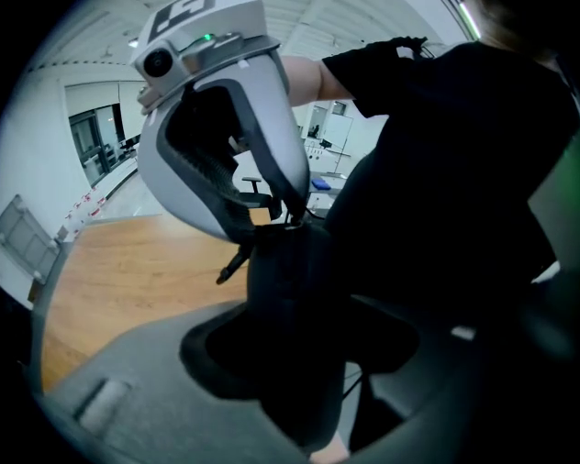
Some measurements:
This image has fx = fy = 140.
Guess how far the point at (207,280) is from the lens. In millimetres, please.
361

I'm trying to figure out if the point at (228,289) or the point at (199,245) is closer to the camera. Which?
point at (228,289)

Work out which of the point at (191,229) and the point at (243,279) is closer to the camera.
point at (243,279)

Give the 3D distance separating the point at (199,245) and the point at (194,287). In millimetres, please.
161

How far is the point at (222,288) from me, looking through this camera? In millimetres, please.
352

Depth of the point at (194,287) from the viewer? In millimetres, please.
336

